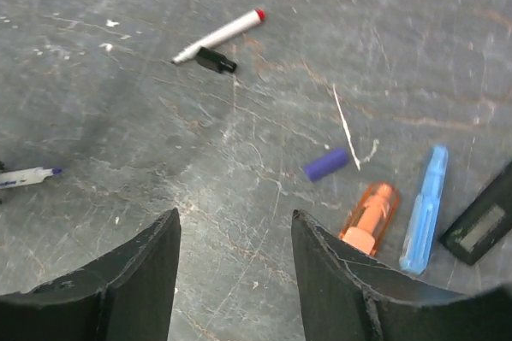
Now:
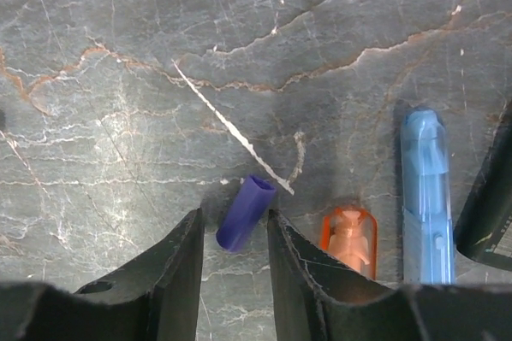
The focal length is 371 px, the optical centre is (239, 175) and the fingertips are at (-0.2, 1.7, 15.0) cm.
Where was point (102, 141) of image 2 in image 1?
[278, 101]
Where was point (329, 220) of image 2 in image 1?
[372, 186]
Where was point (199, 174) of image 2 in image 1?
[316, 137]
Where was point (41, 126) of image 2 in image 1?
[255, 82]
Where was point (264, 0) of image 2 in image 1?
[388, 79]
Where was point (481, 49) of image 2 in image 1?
[483, 143]
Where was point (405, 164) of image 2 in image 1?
[425, 171]
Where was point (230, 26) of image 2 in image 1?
[367, 82]
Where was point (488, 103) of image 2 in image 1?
[480, 170]
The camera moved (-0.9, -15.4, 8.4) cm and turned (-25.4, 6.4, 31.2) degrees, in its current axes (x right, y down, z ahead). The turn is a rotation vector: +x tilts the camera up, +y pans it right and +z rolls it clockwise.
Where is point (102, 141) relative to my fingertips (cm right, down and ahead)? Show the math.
In image 1: (278, 101)
Lens distortion: small
With the camera's turn undone = (278, 101) rotated by (25.4, -6.4, -31.2) degrees = (137, -93)
Disparity in y = -93 - 141 = -234 px
Pixels from centre = -93 - 175 = -268 px
Depth = (focal length * move down - pixels from centre * move ahead) / disparity = (371 * (-15.4) - (-268) * 8.4) / (-234) = (-5713.4 - (-2251.2)) / (-234) = -3462.2 / (-234) = 14.8 cm
Right of the camera = (x - centre x) * depth / focal length = (102 - 239) * 14.8 / 371 = -5.5 cm
Down from the camera = (y - centre y) * depth / focal length = (141 - 175) * 14.8 / 371 = -1.4 cm
From the fingertips = (right, down, depth) - fingertips = (-5.5, -1.4, 14.8) - (-0.2, 1.7, 15.0) = (-5.3, -3.1, -0.2) cm
If I closed now, would that point be between the fingertips? no
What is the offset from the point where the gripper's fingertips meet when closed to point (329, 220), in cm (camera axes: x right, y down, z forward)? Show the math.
In image 1: (372, 186)
Lens distortion: small
With the camera's turn undone = (372, 186) rotated by (25.4, -6.4, -31.2) degrees = (280, -47)
Disparity in y = -47 - 220 = -267 px
Pixels from centre = -47 - 175 = -222 px
Depth = (focal length * move down - pixels from centre * move ahead) / disparity = (371 * (-15.4) - (-222) * 8.4) / (-267) = (-5713.4 - (-1864.8)) / (-267) = -3848.6 / (-267) = 14.4 cm
Right of the camera = (x - centre x) * depth / focal length = (329 - 239) * 14.4 / 371 = 3.5 cm
Down from the camera = (y - centre y) * depth / focal length = (220 - 175) * 14.4 / 371 = 1.7 cm
From the fingertips = (right, down, depth) - fingertips = (3.5, 1.7, 14.4) - (-0.2, 1.7, 15.0) = (3.7, 0.0, -0.6) cm
If I closed now, would that point be between the fingertips? maybe
